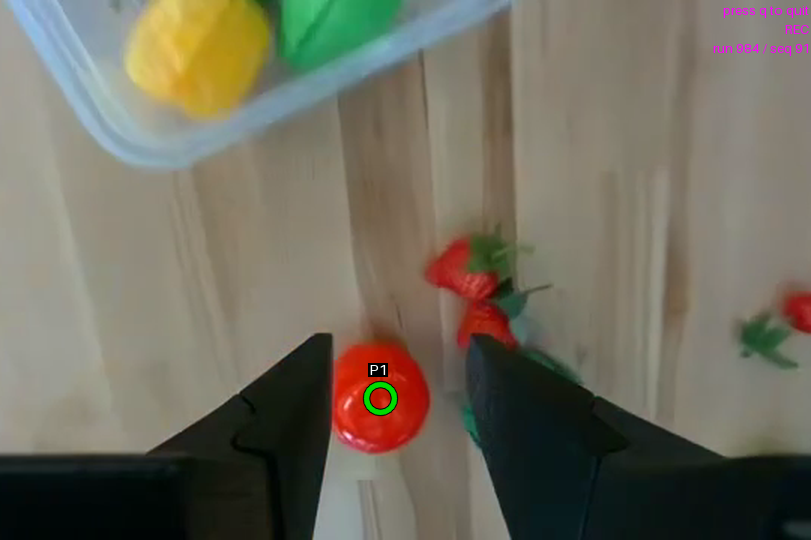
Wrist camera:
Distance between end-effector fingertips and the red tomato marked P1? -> About 0.131 meters.
